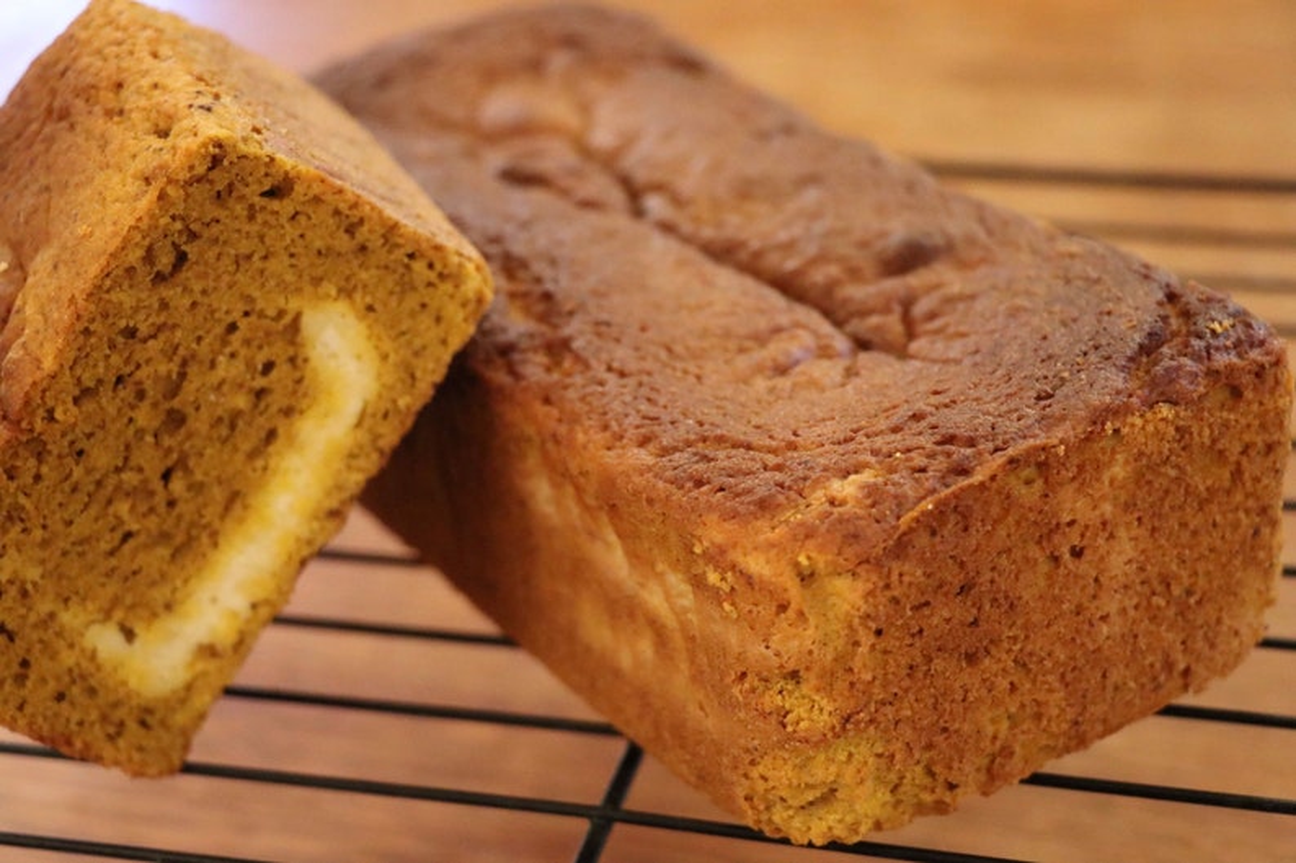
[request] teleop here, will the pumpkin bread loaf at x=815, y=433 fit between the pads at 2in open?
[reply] Nope
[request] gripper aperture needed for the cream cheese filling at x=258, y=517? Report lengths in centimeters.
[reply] 1.0
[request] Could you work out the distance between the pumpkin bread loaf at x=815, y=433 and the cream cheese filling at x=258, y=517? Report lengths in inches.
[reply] 3.6
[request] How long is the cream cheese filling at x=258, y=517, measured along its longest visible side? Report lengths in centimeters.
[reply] 6.5
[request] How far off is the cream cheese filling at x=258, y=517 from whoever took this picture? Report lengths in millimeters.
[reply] 401
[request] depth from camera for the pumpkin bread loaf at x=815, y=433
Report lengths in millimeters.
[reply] 369
